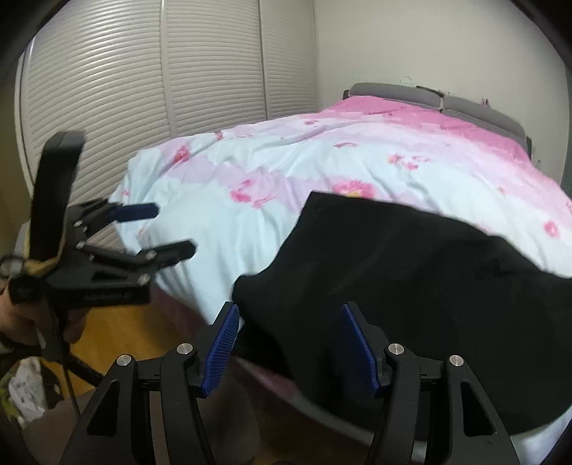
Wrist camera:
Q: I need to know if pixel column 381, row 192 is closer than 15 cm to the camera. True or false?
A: false
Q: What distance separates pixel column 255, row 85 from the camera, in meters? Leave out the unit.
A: 1.398
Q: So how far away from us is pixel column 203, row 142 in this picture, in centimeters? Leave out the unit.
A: 65.9
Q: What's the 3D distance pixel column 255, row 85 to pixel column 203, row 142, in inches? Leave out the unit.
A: 46.9
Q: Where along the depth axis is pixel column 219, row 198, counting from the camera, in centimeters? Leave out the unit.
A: 34.7
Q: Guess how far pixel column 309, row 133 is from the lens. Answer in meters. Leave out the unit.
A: 0.668
